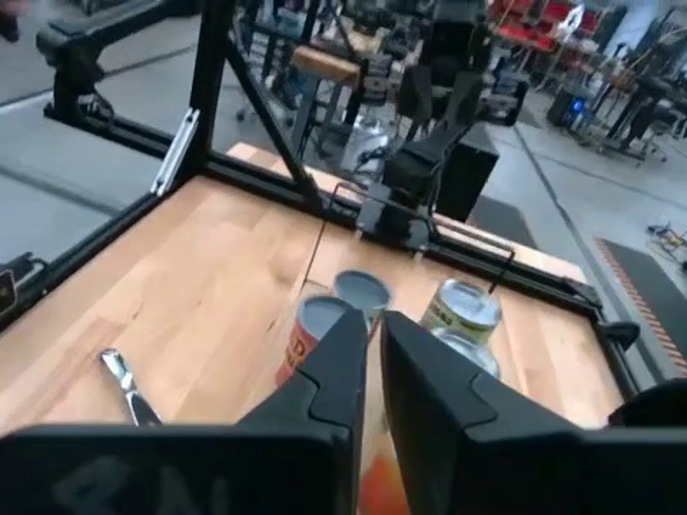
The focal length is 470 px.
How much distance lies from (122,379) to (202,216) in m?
0.330

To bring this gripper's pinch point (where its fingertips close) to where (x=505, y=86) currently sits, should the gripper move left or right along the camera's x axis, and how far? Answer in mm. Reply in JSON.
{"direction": "right", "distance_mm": 173}

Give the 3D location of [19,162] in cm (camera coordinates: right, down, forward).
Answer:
(-160.4, -47.1, 222.7)

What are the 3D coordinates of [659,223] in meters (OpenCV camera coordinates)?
(2.888, -0.308, 4.357)

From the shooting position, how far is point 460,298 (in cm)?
45.2

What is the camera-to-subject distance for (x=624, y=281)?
10.353 feet

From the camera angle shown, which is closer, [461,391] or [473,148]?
[461,391]

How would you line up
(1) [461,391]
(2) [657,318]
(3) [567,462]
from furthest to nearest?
(2) [657,318] > (1) [461,391] > (3) [567,462]

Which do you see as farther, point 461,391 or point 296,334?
point 296,334

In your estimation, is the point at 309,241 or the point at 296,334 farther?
the point at 309,241

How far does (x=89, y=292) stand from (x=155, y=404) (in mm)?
170

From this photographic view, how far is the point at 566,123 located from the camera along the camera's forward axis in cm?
588.7

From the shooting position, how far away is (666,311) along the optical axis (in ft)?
9.714

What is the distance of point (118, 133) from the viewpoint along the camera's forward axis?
80.5cm

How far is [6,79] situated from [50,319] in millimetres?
3323

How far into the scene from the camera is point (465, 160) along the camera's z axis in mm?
2533

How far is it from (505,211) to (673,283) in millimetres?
1248

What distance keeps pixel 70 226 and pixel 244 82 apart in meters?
1.621

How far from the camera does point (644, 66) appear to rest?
5214 millimetres

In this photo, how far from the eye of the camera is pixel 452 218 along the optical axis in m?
2.720

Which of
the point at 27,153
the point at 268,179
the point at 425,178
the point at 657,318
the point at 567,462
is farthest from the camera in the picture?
the point at 657,318

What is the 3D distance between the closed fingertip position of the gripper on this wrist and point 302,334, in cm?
27.5

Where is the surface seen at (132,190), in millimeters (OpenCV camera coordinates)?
(-1071, -337, 2318)

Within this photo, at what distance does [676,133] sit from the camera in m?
5.581

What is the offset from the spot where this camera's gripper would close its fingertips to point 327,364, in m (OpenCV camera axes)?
(-0.009, -0.001, -0.033)

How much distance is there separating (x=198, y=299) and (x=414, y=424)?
50.6cm

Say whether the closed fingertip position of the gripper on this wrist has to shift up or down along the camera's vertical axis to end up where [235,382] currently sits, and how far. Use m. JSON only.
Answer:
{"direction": "down", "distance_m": 0.109}
